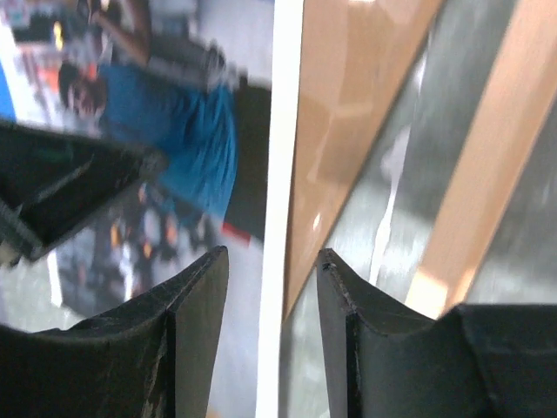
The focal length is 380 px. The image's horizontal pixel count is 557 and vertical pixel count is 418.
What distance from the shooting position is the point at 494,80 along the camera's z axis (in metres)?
0.136

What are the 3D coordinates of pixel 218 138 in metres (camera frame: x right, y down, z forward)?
(-0.034, -0.041, 0.220)

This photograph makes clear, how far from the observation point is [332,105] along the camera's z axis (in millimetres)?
174

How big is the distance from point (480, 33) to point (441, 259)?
0.092 metres

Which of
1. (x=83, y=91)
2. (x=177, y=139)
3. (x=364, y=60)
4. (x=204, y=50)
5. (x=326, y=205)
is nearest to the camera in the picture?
(x=364, y=60)

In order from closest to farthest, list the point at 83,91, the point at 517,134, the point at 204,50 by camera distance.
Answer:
the point at 517,134
the point at 204,50
the point at 83,91

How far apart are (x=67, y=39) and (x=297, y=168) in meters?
0.217

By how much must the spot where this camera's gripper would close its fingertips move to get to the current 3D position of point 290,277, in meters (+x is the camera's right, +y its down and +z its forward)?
(0.009, 0.020, 0.064)

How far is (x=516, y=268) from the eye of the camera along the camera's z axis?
148mm

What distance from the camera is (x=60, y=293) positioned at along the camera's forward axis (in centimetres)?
41.1

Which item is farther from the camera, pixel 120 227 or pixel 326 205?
pixel 120 227

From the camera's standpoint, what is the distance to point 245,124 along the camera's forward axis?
206 millimetres

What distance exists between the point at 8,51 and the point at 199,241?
10.17 inches

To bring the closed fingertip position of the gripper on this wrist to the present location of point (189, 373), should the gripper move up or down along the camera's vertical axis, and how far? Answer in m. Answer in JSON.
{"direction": "down", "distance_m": 0.021}

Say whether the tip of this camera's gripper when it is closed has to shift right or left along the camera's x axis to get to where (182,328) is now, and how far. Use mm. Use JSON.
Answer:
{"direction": "left", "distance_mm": 19}

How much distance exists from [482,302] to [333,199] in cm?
8.1

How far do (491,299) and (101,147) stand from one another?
198mm

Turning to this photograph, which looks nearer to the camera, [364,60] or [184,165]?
[364,60]

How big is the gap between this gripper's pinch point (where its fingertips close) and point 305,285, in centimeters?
6.9

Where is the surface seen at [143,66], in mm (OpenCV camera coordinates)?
(-87, -92, 244)

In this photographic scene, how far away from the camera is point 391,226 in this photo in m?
0.174

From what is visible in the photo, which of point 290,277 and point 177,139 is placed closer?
point 290,277

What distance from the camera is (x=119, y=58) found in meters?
0.255

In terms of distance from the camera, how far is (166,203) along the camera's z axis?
26.2 centimetres

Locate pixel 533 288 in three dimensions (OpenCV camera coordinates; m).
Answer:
(0.101, 0.032, 0.146)

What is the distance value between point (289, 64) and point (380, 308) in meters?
0.136

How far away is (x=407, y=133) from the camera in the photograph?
160 millimetres
